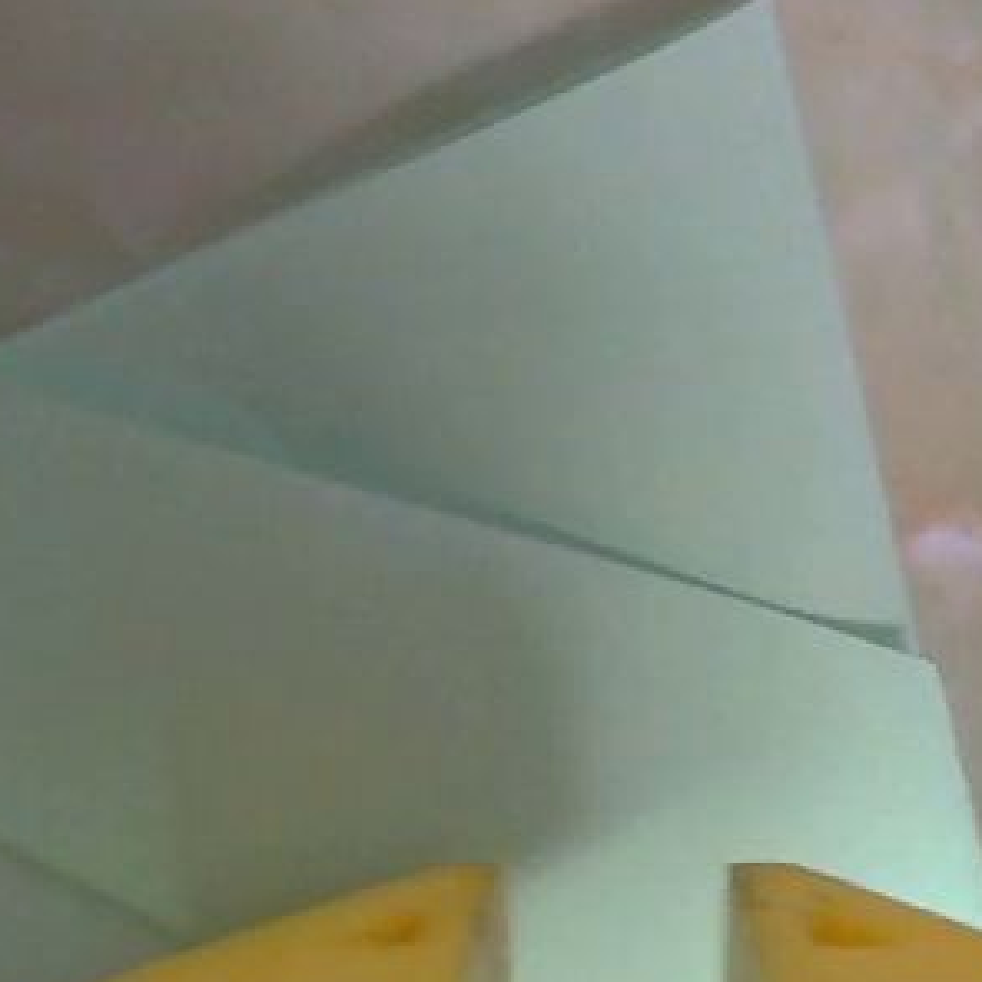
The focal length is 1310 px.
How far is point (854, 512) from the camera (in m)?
0.12
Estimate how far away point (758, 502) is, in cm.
11.3
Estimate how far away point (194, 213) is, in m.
0.07
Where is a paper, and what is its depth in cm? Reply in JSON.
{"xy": [227, 685], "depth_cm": 8.1}
